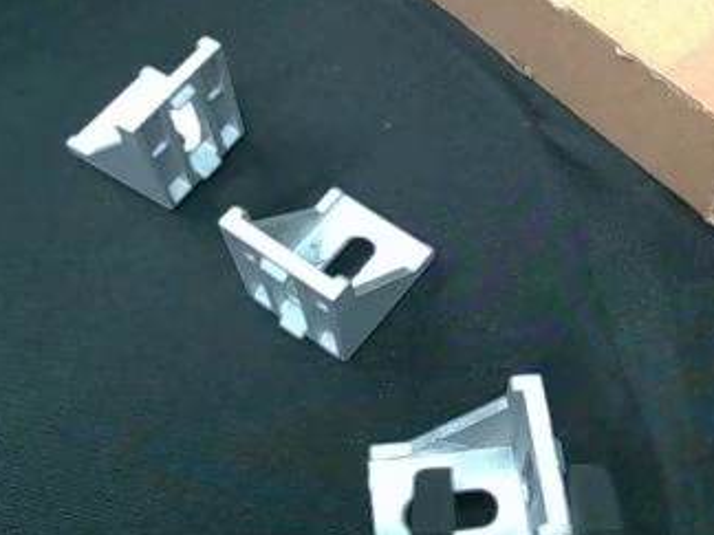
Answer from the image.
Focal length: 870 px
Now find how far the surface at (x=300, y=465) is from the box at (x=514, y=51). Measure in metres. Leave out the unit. 0.142
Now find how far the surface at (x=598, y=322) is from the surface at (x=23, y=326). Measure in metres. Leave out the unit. 0.154
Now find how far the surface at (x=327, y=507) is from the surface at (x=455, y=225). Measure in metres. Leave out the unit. 0.085
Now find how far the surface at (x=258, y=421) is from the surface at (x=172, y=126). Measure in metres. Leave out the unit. 0.080
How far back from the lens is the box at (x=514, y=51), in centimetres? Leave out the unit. 26.9
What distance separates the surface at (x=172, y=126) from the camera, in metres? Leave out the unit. 0.232
